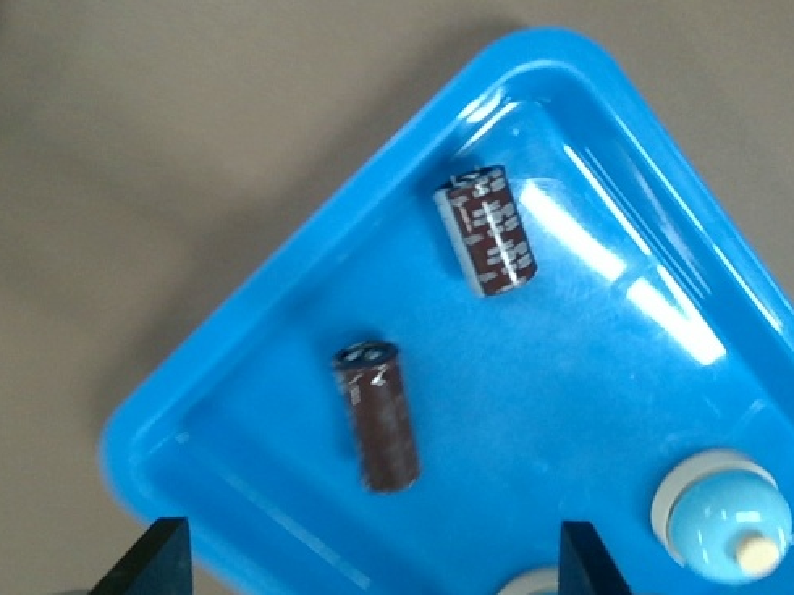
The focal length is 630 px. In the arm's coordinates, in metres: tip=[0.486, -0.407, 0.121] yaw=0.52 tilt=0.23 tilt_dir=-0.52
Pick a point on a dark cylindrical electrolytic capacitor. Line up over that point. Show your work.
Dark cylindrical electrolytic capacitor: pixel (367, 371)
Where the gripper would land: (359, 400)
Gap right in the image ≈ 0.004 m
Gap up in the image ≈ 0.013 m
Image right, in the arm's axes = (cos(yaw), sin(yaw)) = (cos(0.52), sin(0.52)) = (0.868, 0.497)
Image up, in the arm's axes = (-sin(yaw), cos(yaw)) = (-0.497, 0.868)
Move = gap right * image right + gap up * image up = 0.004 * (0.868, 0.497) + 0.013 * (-0.497, 0.868) = (-0.003, 0.013) m
Target = tip + move = (0.486, -0.407) + (-0.003, 0.013) = (0.483, -0.394) m
Distance to move = sqrt((-0.003)^2 + 0.013^2) = 0.013 m
Lined up to begin with (within 0.02 m)? 0.013 < 0.02, so yes
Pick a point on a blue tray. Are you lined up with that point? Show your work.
Blue tray: pixel (652, 346)
Where the gripper would land: (359, 400)
Gap right in the image ≈ 0.141 m
Gap up in the image ≈ 0.006 m
Image right, in the arm's axes = (cos(yaw), sin(yaw)) = (cos(0.52), sin(0.52)) = (0.868, 0.497)
Image up, in the arm's axes = (-sin(yaw), cos(yaw)) = (-0.497, 0.868)
Move = gap right * image right + gap up * image up = 0.141 * (0.868, 0.497) + 0.006 * (-0.497, 0.868) = (0.119, 0.075) m
Target = tip + move = (0.486, -0.407) + (0.119, 0.075) = (0.605, -0.332) m
Distance to move = sqrt(0.119^2 + 0.075^2) = 0.141 m
Lined up (within 0.02 m)? 0.141 >= 0.02, so no
